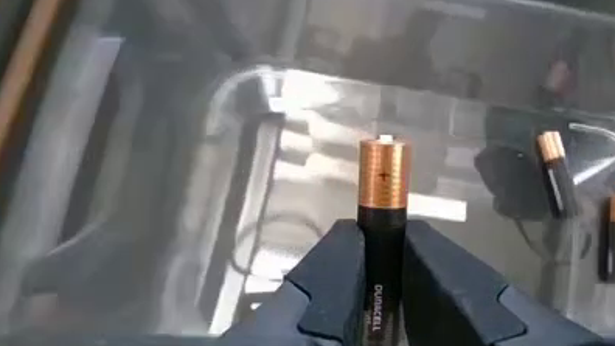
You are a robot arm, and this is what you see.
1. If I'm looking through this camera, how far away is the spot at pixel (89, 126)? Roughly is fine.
0.26m
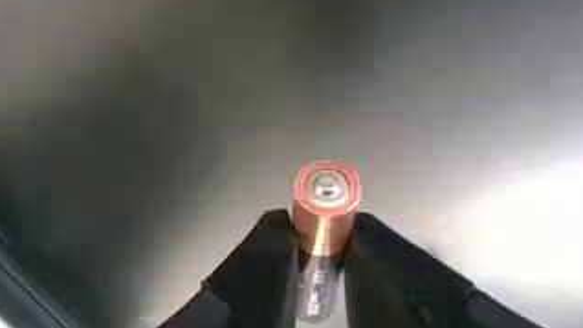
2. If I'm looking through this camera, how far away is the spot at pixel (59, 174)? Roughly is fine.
0.16m
